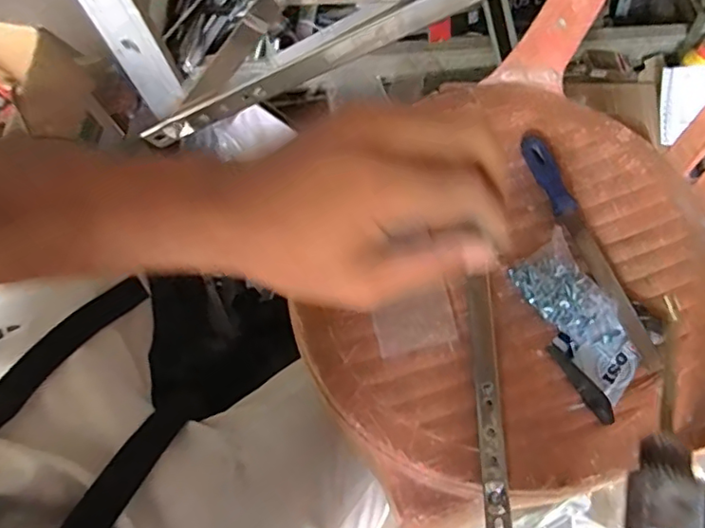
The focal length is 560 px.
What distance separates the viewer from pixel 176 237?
264mm

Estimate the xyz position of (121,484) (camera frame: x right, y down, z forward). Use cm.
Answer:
(-19.0, 18.7, 50.8)

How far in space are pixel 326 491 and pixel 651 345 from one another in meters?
0.318

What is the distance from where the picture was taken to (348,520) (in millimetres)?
530

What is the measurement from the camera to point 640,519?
0.742ft

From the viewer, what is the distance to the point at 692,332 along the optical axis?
0.414 meters

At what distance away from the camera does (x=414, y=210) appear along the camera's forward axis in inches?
9.23

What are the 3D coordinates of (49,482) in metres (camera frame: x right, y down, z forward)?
(-0.251, 0.185, 0.519)

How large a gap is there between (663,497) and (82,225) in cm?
28.4

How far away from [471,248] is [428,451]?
0.210m

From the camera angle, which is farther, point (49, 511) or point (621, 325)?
point (49, 511)

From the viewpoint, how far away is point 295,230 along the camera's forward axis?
24.3 centimetres

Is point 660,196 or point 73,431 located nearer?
point 660,196

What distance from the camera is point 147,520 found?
0.499m

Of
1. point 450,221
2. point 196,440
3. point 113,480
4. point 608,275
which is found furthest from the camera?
point 196,440

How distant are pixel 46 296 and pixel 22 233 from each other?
39.8 cm

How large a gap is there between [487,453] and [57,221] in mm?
301

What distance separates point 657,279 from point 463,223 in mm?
293

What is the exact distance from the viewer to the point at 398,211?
234 mm

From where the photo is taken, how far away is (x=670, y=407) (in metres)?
0.393

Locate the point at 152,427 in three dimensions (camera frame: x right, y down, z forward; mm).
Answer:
(-183, 153, 559)

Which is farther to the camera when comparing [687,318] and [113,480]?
[113,480]

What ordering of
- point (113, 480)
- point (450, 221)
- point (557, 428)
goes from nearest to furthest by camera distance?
point (450, 221) < point (557, 428) < point (113, 480)
